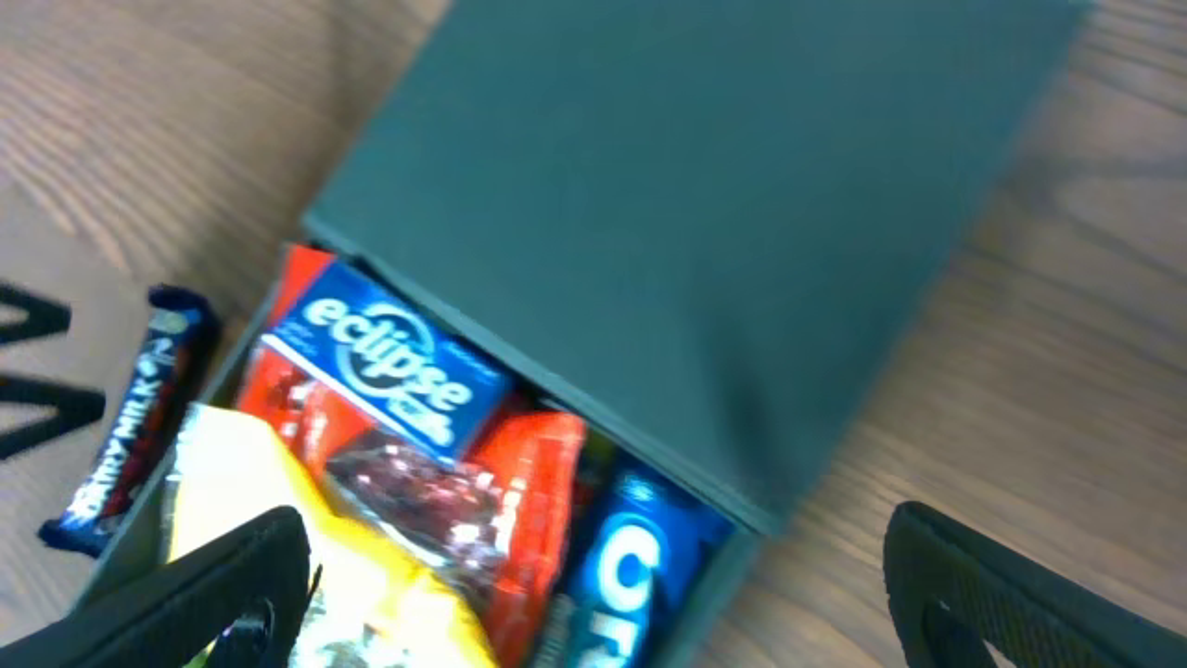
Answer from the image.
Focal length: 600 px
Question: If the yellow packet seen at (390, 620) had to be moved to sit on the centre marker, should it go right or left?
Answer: right

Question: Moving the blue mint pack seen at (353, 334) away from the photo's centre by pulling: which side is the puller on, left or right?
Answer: left

